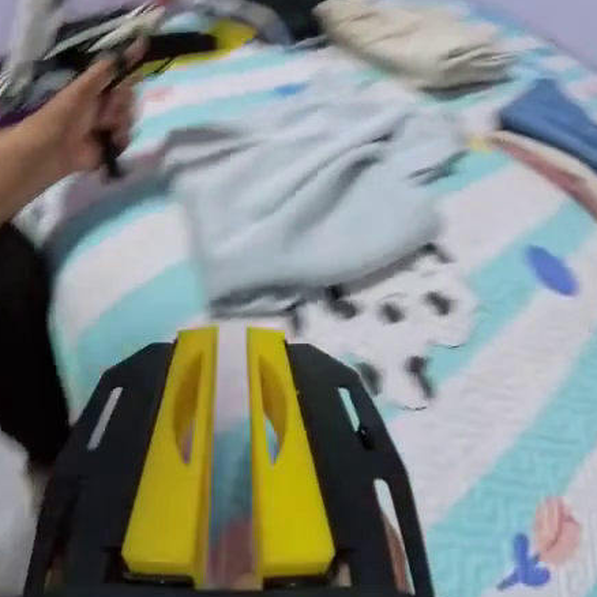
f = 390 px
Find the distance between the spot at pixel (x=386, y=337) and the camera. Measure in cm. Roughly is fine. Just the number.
33
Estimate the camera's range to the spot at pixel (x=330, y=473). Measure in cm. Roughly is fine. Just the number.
7
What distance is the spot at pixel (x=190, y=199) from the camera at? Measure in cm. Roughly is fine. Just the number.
40
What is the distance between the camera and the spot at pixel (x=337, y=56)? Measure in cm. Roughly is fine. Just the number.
70
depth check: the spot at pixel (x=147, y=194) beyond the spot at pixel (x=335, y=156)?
no
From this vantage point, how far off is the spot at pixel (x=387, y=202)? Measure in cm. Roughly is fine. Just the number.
43
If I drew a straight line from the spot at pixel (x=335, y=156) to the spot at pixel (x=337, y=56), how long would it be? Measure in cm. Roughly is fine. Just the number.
38
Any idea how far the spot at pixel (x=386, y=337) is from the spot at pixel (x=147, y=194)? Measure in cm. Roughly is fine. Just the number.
29
